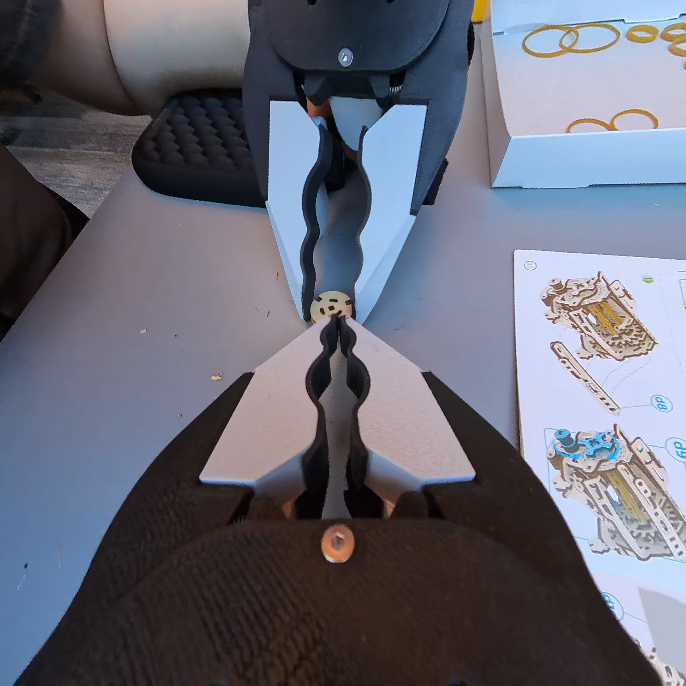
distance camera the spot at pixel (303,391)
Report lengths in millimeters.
88
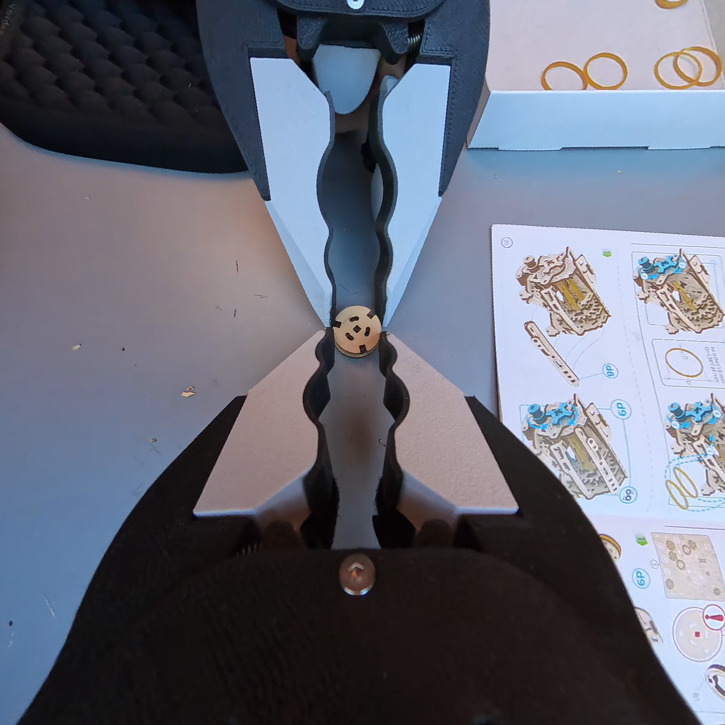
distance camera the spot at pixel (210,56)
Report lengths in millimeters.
95
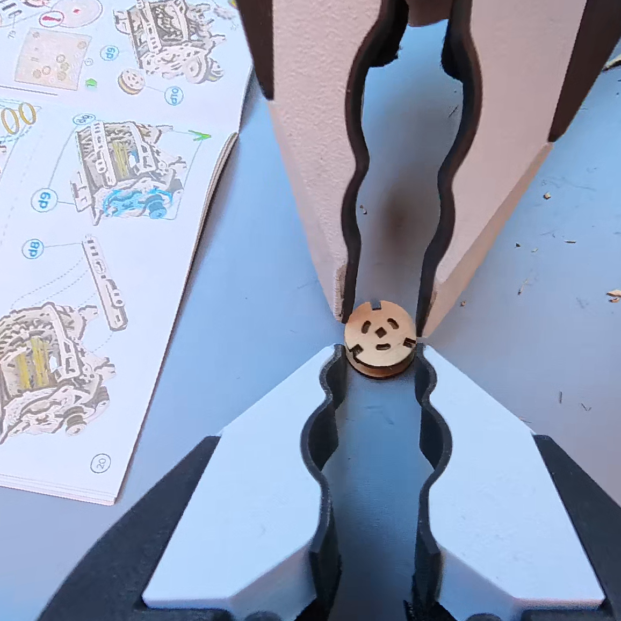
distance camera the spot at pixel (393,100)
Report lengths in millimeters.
206
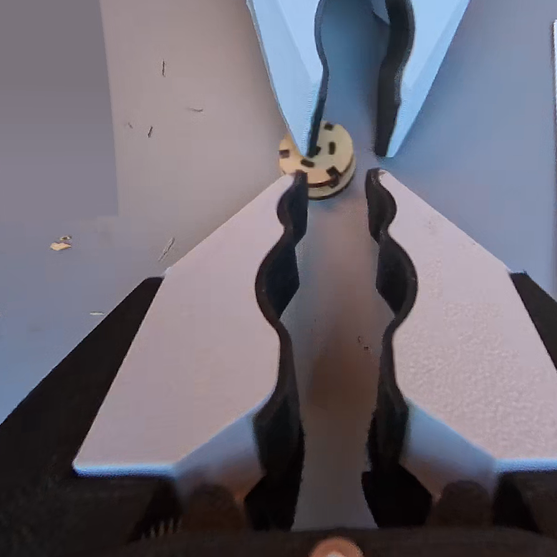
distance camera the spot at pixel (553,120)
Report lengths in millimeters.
155
